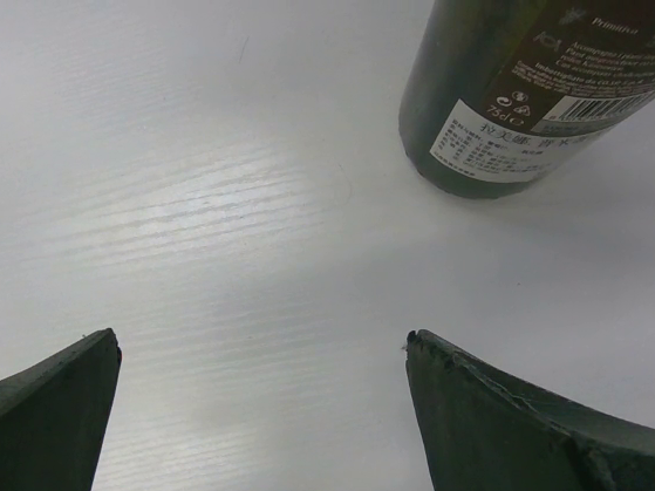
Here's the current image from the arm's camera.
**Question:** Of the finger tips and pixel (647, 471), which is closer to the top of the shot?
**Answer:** the finger tips

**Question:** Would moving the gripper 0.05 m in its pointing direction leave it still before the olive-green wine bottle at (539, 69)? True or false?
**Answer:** false

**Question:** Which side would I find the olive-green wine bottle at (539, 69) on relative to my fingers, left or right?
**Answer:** right

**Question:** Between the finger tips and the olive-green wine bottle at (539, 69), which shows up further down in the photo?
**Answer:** the finger tips

